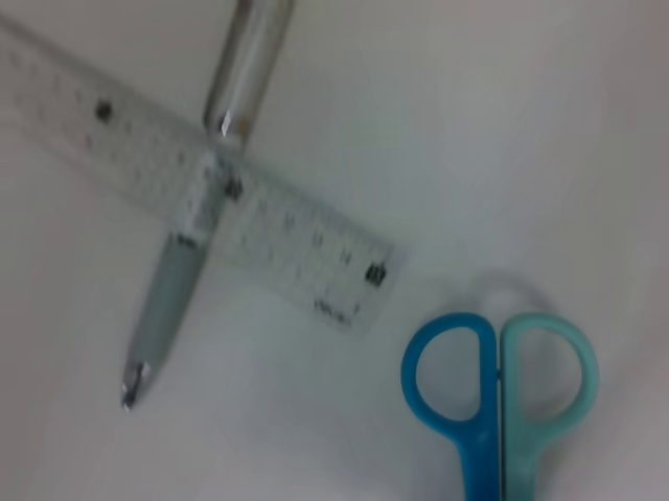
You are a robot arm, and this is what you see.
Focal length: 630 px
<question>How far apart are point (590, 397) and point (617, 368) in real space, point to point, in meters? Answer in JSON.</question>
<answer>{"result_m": 0.012}</answer>
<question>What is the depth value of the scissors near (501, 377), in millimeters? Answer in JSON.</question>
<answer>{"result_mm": 185}</answer>
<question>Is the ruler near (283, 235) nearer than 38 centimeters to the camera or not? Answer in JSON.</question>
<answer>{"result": true}</answer>
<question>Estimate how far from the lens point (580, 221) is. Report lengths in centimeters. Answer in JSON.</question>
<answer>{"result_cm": 18.8}</answer>
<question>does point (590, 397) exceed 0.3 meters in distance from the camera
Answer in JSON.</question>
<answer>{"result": false}</answer>
